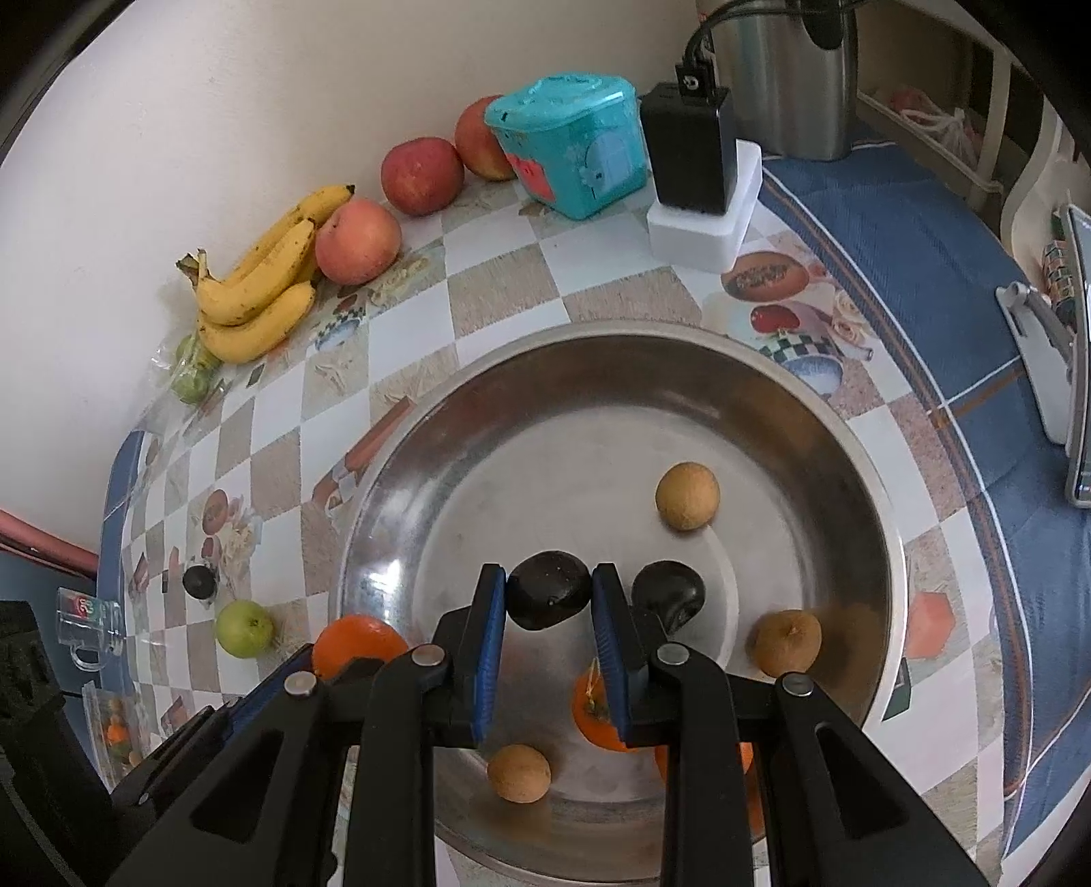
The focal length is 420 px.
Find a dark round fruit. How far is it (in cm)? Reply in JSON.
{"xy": [547, 589], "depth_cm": 11.5}
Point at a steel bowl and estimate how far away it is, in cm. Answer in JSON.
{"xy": [551, 441], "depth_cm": 19.3}
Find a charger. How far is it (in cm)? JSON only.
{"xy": [691, 146], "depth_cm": 13.9}
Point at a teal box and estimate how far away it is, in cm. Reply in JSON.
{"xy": [570, 136], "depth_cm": 18.1}
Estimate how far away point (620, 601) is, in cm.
9.7
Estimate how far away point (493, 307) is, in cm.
23.5
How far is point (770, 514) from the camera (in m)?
0.150
